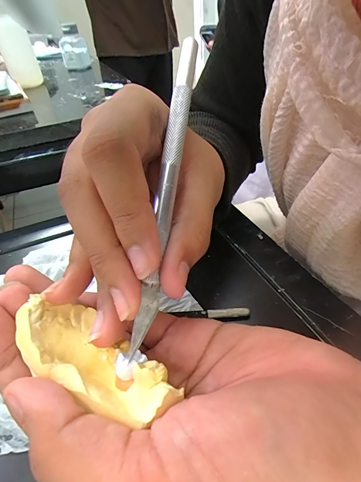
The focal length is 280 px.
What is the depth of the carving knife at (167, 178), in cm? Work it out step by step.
Opposite edges: (193, 38), (140, 344)
Actual size across the line of sight ≈ 12.3 cm
Size in pixels = √((193 − 140)² + (344 − 38)²) = 311 px
Depth = focal length × actual size / size in pixels = 280 × 12.3 / 311 = 11.1 cm
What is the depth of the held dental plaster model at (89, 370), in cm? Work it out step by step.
Opposite edges: (21, 306), (160, 417)
Actual size across the line of sight ≈ 5.9 cm
Size in pixels = √((160 − 21)² + (417 − 306)²) = 178 px
Depth = focal length × actual size / size in pixels = 280 × 5.9 / 178 = 9.3 cm
